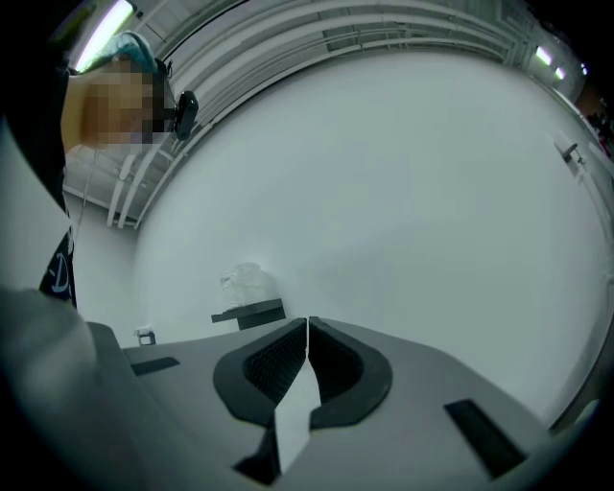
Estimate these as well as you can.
- further back: pixel (187,327) or pixel (410,195): pixel (187,327)
- direct distance pixel (243,155)–pixel (362,127): 53.1 centimeters
- depth reading for pixel (218,308): 42.2 centimeters
- camera depth of pixel (362,127): 39.0 centimeters
- range to pixel (243,155): 59.6 centimeters
- pixel (280,113) camera range: 60.1 centimeters
- depth at pixel (243,205): 48.8 centimeters
